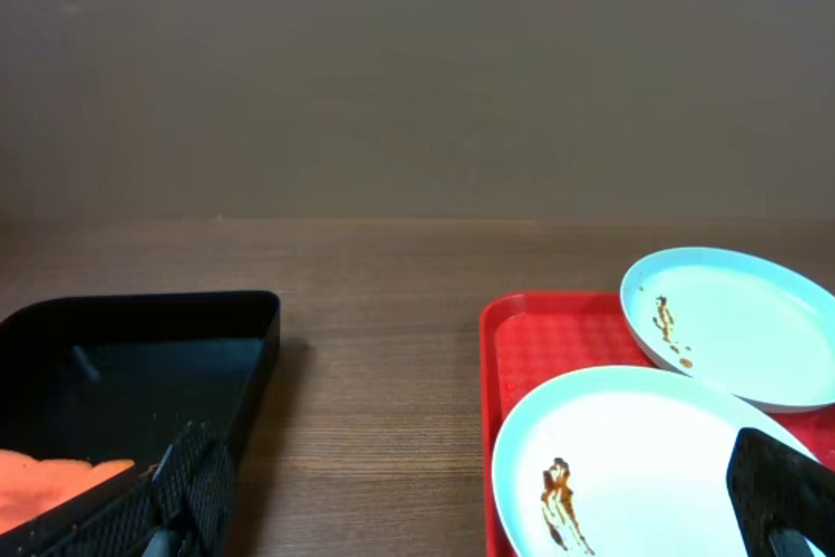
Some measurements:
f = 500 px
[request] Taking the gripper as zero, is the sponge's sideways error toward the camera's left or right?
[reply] left
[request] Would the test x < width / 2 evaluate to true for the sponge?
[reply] yes
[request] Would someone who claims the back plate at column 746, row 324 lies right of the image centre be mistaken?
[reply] no
